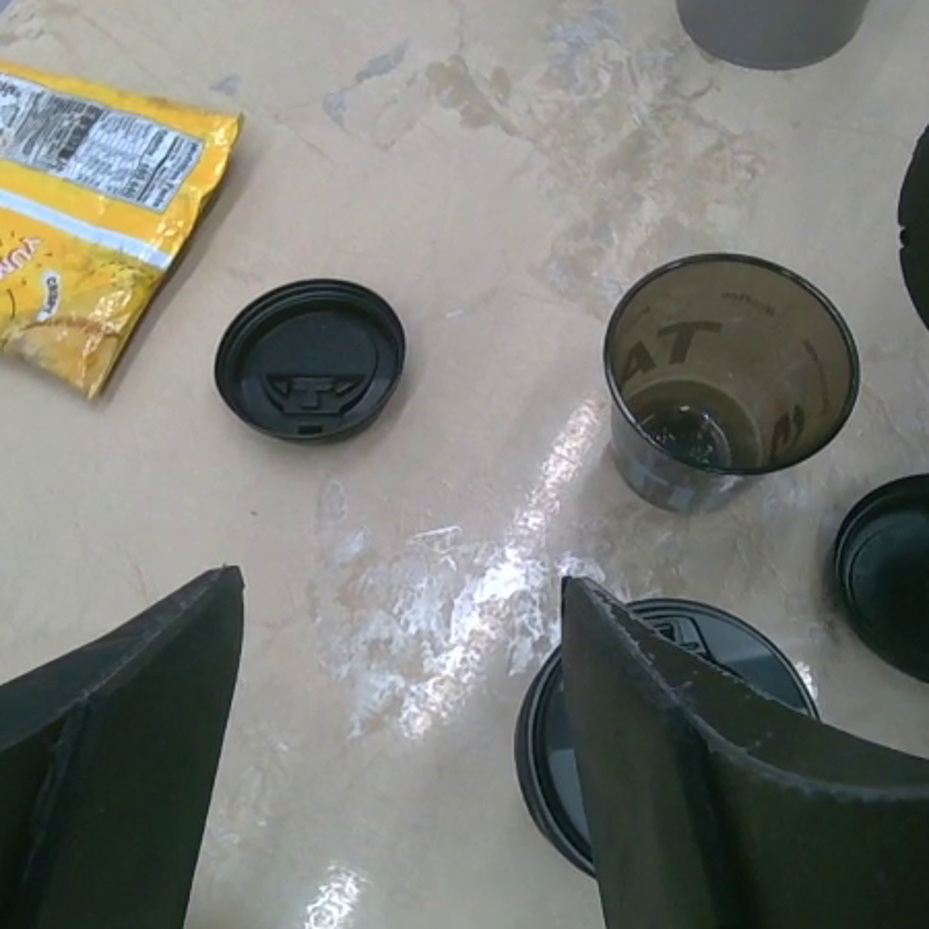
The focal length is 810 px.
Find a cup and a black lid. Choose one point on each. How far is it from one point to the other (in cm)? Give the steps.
Cup: at (729, 358), depth: about 34.6 cm
Black lid: at (308, 368), depth: about 39.7 cm
Gap in the image plane: about 19.0 cm
Depth gap = 39.7 - 34.6 = 5.1 cm
Distance = sqrt(gap in the image plane^2 + depth gap^2) = sqrt(19.0^2 + 5.1^2) = 19.7 cm
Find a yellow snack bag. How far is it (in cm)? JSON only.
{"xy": [19, 205], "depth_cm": 42.5}
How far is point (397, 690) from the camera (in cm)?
34.6
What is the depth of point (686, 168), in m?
0.432
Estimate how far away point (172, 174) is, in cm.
42.7
